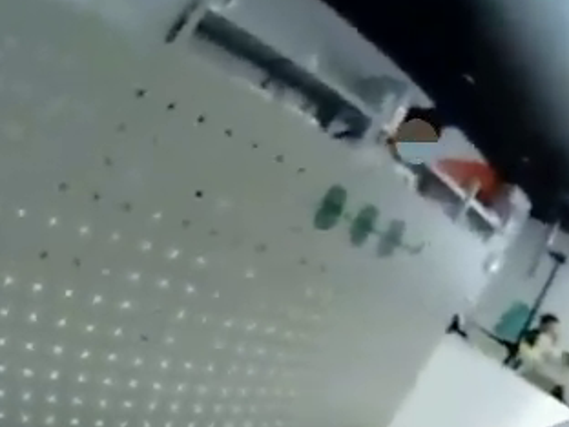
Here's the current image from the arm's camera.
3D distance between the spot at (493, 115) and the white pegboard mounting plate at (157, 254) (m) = 4.0
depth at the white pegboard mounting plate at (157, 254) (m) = 0.3
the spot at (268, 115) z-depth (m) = 0.3
